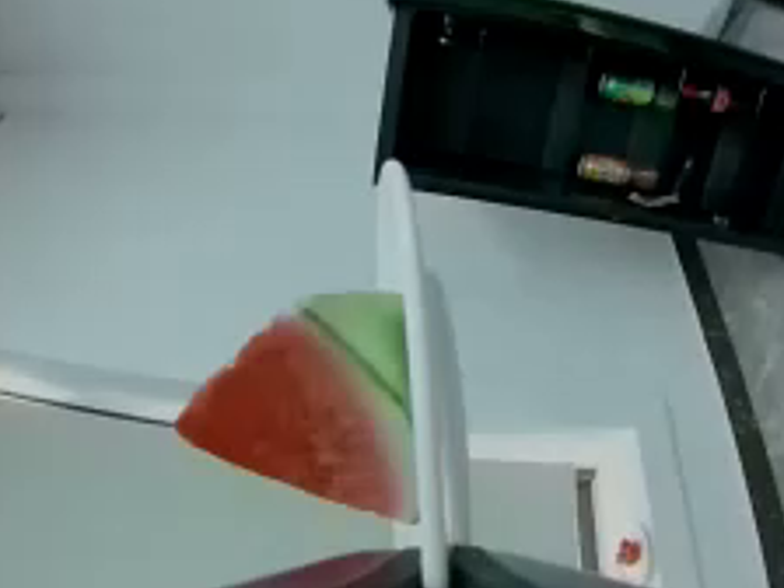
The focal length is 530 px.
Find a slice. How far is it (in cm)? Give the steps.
Location: (302, 407)
Edges: (297, 306), (297, 488)
Size in pixels = 488 - 306 = 182 px
Actual size ≈ 4.0 cm
Distance from the camera = focal length * actual size / size in pixels = 530 * 4.0 / 182 = 11.6 cm
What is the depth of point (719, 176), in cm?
118.9
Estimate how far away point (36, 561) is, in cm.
93.1
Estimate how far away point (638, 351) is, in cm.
139.7
